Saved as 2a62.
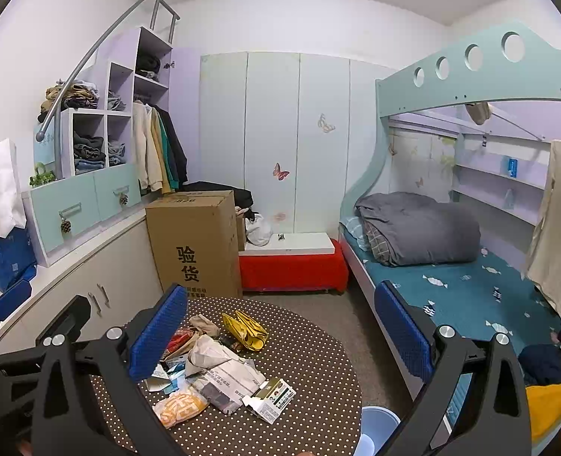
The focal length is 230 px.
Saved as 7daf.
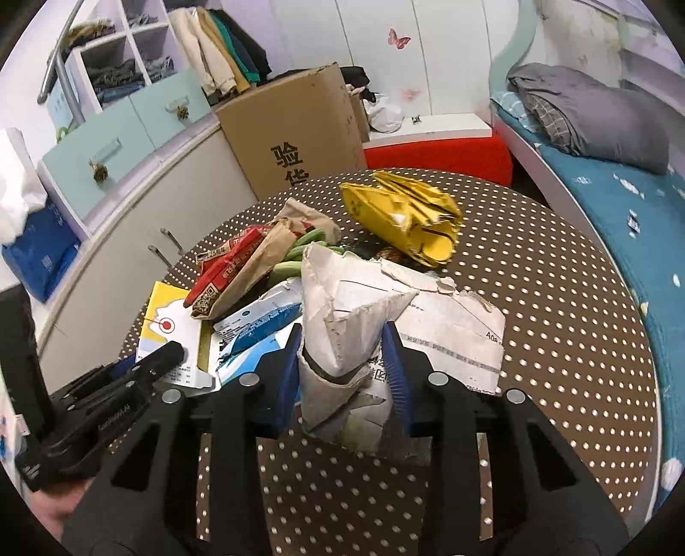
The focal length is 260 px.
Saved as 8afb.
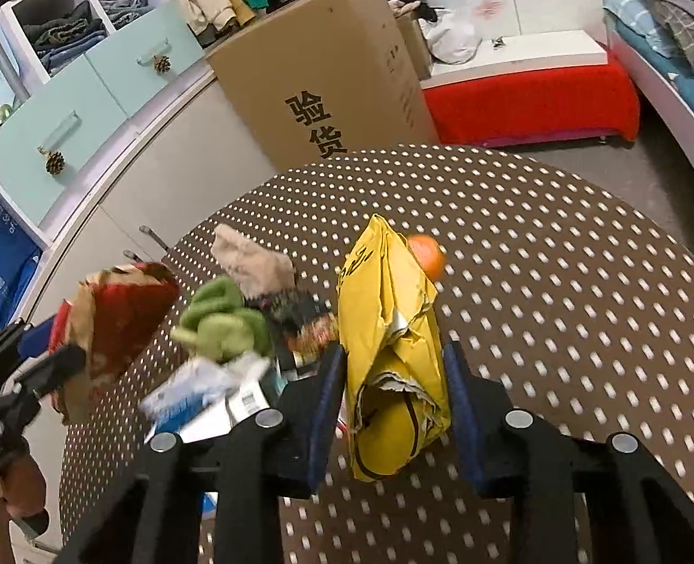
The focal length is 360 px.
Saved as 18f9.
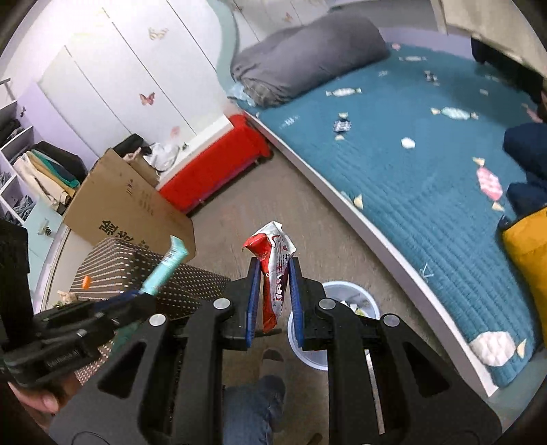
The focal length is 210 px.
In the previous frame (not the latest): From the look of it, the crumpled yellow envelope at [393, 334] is 0.110 m from the camera.
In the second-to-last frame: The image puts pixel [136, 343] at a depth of 0.198 m.
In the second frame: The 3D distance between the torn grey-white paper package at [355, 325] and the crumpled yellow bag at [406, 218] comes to 0.100 m.
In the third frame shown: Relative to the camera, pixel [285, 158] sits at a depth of 1.063 m.
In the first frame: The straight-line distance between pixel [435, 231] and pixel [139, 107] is 1.968 m.
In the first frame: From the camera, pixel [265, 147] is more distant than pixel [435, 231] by 0.444 m.
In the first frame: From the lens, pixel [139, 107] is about 1.037 m away.
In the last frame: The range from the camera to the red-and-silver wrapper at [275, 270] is 0.112 m.
